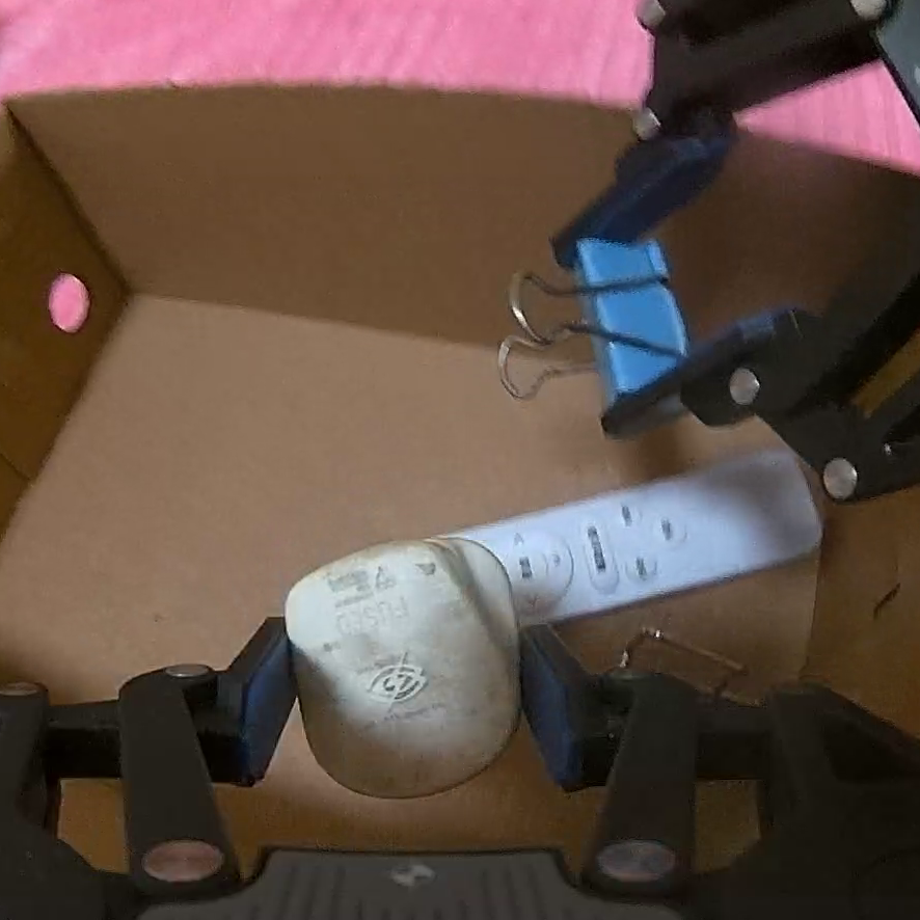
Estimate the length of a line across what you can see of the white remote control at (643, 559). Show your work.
Actual span ≈ 3.9 cm
Edges: (625, 489), (654, 599)
Span in the image = √((654 − 625)² + (599 − 489)²) = 114 px
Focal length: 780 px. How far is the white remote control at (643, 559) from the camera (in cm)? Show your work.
Depth = focal length × actual span ÷ span in the image = 780 × 3.9 ÷ 114 = 26.7 cm
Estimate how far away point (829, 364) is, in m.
0.121
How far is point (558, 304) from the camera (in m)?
0.274
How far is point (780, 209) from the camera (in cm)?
19.4
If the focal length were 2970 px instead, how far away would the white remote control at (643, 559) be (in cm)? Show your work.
Depth = focal length × actual span ÷ span in the image = 2970 × 3.9 ÷ 114 = 101.6 cm
